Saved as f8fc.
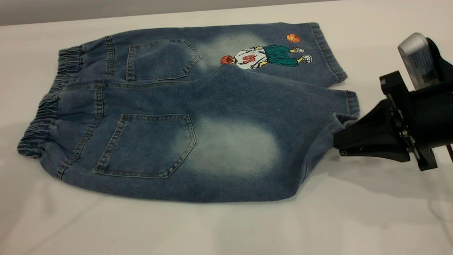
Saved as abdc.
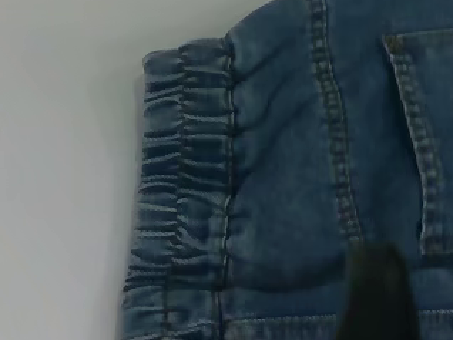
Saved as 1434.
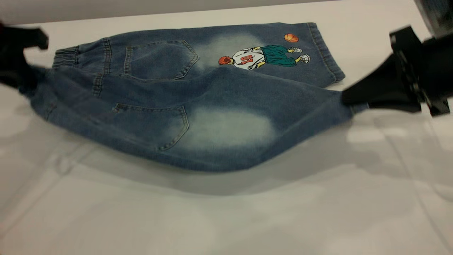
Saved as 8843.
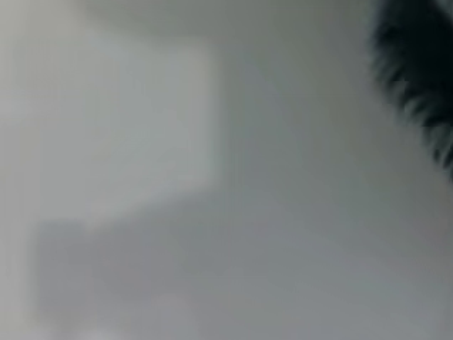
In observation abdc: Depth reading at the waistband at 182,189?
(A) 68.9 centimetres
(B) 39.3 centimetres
(B) 39.3 centimetres
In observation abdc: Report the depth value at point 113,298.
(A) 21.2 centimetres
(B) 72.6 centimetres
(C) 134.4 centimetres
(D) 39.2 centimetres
(D) 39.2 centimetres
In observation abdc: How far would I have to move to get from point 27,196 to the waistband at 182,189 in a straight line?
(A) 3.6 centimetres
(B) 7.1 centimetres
(B) 7.1 centimetres
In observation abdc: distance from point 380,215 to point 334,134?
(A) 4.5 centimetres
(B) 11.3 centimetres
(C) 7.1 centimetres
(A) 4.5 centimetres
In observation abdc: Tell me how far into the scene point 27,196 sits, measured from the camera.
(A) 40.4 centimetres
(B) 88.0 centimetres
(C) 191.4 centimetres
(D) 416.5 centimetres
(A) 40.4 centimetres
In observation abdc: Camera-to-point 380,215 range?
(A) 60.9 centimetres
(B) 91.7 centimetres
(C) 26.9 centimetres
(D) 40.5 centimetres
(D) 40.5 centimetres
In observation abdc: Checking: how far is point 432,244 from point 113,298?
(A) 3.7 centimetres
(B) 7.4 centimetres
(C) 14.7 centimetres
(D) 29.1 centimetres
(C) 14.7 centimetres
